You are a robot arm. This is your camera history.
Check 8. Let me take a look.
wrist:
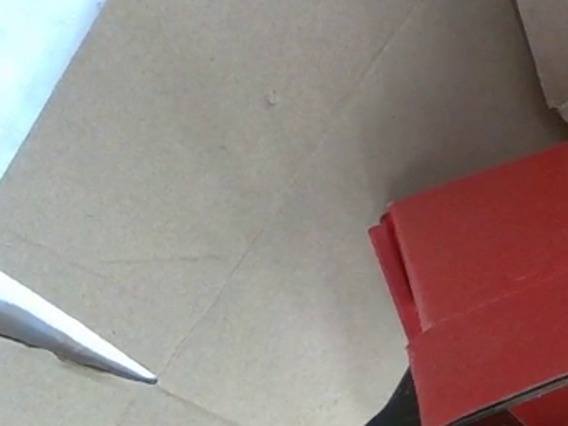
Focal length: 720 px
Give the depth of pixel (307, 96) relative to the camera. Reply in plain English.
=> Pixel (307, 96) sits about 7.2 inches away.
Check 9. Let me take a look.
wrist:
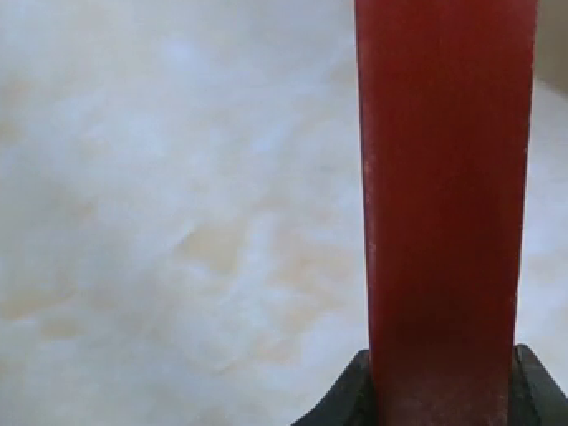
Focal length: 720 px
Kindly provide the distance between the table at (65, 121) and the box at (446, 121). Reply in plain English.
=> Just about 10.5 inches.
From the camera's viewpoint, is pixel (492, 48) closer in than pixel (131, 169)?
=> Yes.
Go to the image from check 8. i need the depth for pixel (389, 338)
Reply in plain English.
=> The camera is 7.9 inches from pixel (389, 338).
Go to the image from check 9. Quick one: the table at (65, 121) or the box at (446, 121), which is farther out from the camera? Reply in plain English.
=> Looks like the table.
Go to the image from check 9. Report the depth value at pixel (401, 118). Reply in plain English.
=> About 4.0 inches.
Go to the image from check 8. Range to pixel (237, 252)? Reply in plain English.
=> Pixel (237, 252) sits about 7.6 inches away.
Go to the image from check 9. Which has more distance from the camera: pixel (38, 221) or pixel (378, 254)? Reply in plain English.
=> Pixel (38, 221).
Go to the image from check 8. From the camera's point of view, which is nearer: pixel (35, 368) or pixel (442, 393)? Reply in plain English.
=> Pixel (442, 393) is the nearer one.
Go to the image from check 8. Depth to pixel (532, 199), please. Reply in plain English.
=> 5.6 inches.
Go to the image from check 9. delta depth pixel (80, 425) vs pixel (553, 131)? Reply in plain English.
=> My estimate is 7.0 inches.
